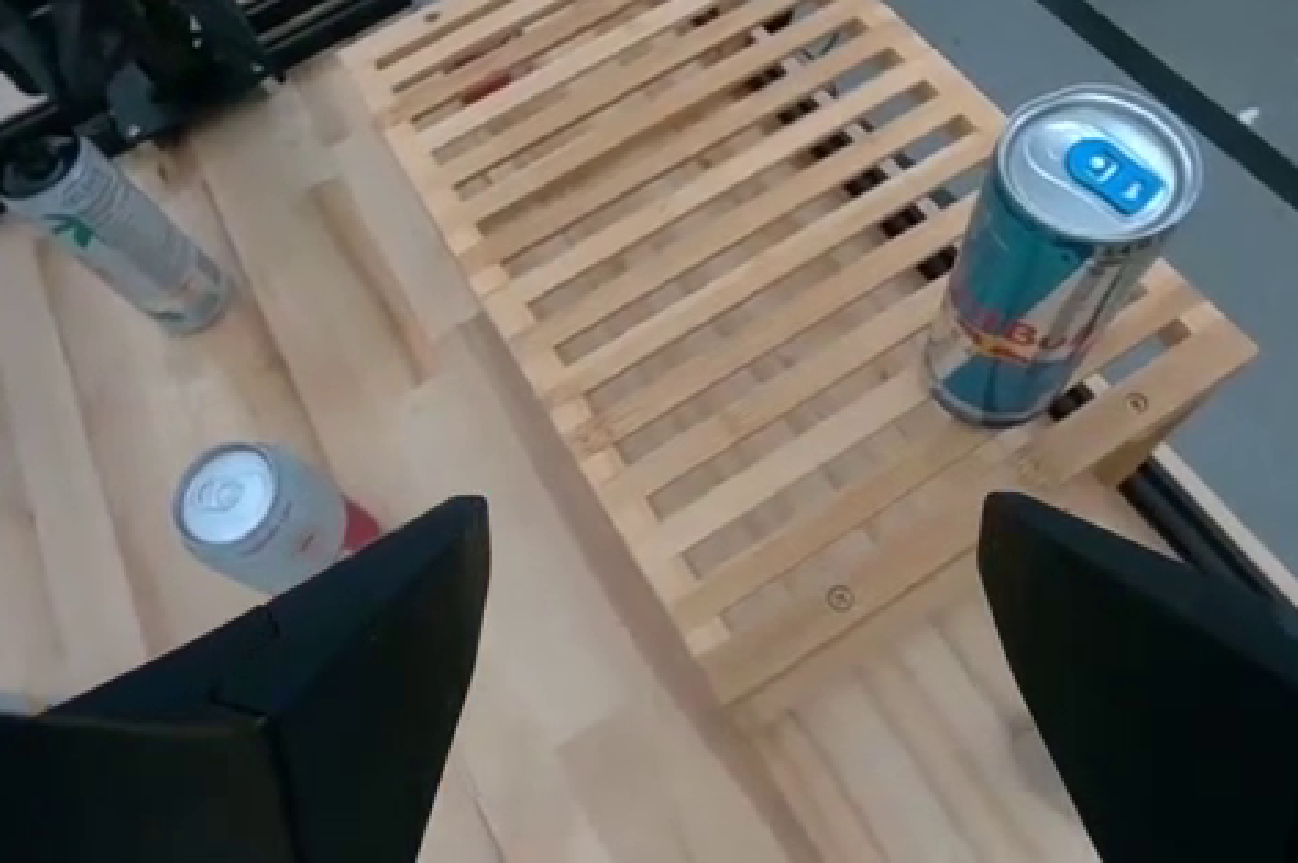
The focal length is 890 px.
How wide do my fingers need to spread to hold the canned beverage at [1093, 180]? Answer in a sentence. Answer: It measures about 5.3 centimeters.
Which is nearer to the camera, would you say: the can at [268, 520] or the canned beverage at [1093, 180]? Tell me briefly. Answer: the canned beverage
